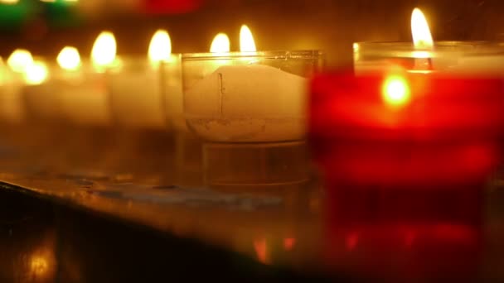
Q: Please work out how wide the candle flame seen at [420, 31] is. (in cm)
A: Roughly 0.8 cm.
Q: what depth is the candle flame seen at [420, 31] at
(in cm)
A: Roughly 49.3 cm.
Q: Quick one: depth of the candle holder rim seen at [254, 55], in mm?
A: Roughly 507 mm.
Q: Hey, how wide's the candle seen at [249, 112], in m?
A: Roughly 0.066 m.
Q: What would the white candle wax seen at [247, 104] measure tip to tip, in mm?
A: Roughly 51 mm.
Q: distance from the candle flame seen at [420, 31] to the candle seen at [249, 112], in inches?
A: Roughly 3.1 in.
